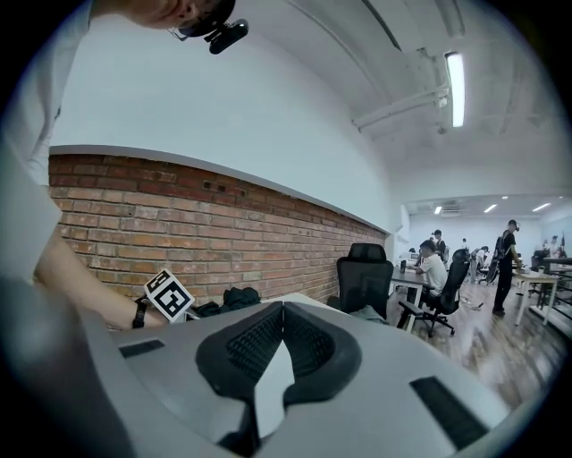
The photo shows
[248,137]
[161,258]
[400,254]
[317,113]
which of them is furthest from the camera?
[400,254]

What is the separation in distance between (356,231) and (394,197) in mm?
1797

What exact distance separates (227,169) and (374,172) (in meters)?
2.031

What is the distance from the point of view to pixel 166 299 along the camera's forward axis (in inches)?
7.06

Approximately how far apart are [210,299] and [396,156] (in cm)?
370.0

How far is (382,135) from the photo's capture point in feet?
5.702

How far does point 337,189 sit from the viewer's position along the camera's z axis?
3.361 feet

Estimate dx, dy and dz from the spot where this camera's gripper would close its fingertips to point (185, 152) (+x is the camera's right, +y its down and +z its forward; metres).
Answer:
(-0.385, -0.365, 0.306)

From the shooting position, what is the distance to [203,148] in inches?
17.89

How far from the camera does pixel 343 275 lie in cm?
110.1

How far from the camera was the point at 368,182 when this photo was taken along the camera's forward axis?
59.22 inches

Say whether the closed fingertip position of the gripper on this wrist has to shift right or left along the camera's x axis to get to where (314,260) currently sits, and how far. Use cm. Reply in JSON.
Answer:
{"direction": "right", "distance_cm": 23.5}

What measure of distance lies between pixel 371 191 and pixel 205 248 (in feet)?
6.163

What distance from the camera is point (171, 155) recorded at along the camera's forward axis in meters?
0.393

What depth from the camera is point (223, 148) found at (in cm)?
50.5

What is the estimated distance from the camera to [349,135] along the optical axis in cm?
126.2

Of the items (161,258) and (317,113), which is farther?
(317,113)

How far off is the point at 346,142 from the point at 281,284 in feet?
4.836

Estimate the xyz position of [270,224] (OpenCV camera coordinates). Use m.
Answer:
(-0.091, -0.047, 0.808)

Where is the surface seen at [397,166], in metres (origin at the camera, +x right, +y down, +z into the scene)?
(2.395, -1.397, 2.237)

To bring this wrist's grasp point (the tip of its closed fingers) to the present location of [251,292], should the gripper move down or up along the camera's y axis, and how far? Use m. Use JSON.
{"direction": "down", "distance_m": 0.121}

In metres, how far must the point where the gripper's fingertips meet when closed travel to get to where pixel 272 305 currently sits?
0.010

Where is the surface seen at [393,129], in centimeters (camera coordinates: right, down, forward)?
(177.0, -168.2, 153.0)

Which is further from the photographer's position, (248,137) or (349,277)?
(349,277)

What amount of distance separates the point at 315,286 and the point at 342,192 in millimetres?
822

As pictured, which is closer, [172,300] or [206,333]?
[206,333]

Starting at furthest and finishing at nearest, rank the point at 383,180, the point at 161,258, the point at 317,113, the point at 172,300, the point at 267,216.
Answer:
1. the point at 383,180
2. the point at 317,113
3. the point at 267,216
4. the point at 161,258
5. the point at 172,300
